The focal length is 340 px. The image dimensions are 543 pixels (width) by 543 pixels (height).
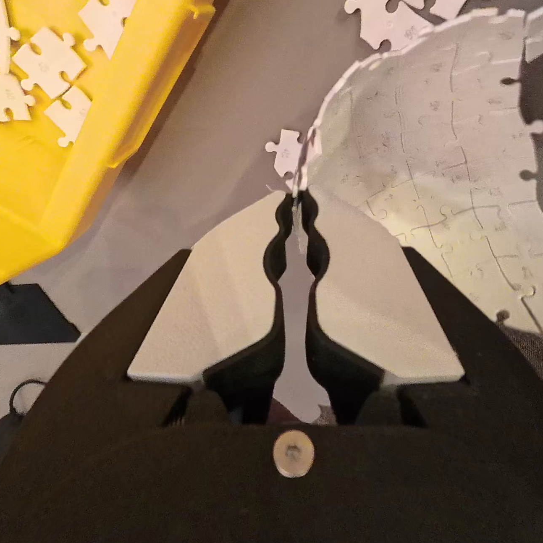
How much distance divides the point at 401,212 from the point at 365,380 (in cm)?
12.8

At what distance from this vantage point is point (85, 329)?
0.339 meters

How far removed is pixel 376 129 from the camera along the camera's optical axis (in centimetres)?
14.4

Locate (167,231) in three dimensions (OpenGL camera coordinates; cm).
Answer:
(-7.0, 3.0, -23.5)

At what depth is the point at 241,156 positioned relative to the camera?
0.620 feet

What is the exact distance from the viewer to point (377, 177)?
6.51 inches

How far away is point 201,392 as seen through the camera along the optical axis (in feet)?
0.216

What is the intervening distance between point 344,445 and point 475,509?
0.058 ft

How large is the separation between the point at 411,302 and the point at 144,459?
0.192 ft

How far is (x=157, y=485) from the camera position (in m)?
0.052

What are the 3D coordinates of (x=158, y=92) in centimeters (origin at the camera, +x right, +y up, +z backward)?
(-4.9, 8.0, -14.1)

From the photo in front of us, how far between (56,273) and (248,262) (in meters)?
0.256

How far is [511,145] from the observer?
14.1cm

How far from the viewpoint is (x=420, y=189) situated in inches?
6.57

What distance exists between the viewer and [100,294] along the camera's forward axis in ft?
0.972

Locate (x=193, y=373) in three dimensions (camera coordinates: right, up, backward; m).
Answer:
(-0.014, -0.018, -0.069)
